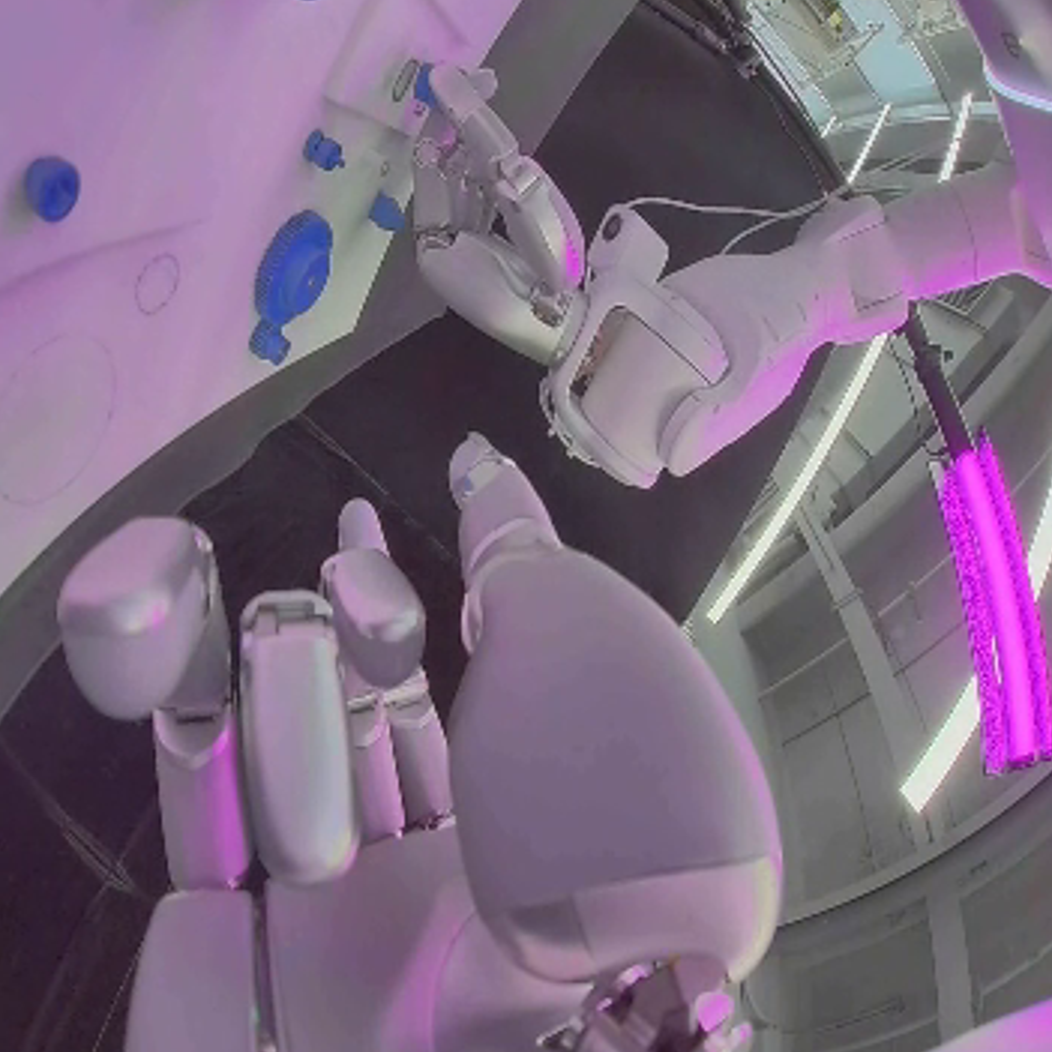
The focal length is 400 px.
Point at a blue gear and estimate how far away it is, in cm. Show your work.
Pixel: (295, 265)
Edges: (255, 348), (321, 216)
Apparent size = sqrt((321 - 255)^2 + (348 - 216)^2) = 148 px
Actual size: about 7.7 cm
Depth = focal length * actual size / apparent size = 400 * 7.7 / 148 = 20.8 cm
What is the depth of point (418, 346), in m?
0.944
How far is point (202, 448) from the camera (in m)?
0.241
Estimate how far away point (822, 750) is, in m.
1.945
